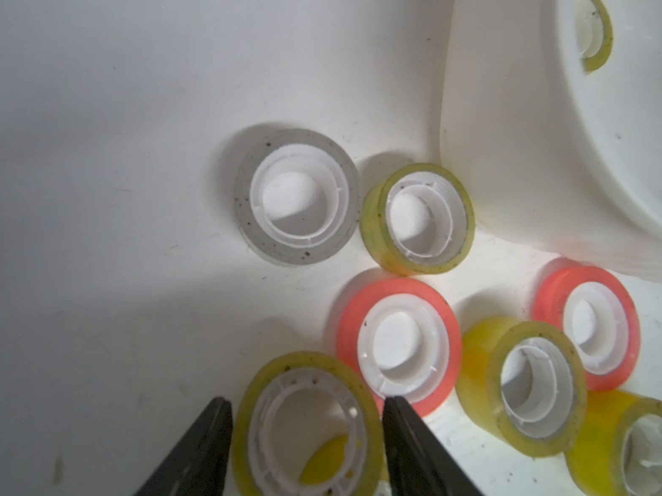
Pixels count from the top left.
I'd like the distance from the camera to the yellow tape roll at (x=523, y=395). In m, please. Answer in a sentence.
Answer:
Along the camera's viewing axis, the yellow tape roll at (x=523, y=395) is 0.131 meters out.
Quick one: is the yellow tape roll at (x=523, y=395) under 0.089 meters wide?
Answer:
yes
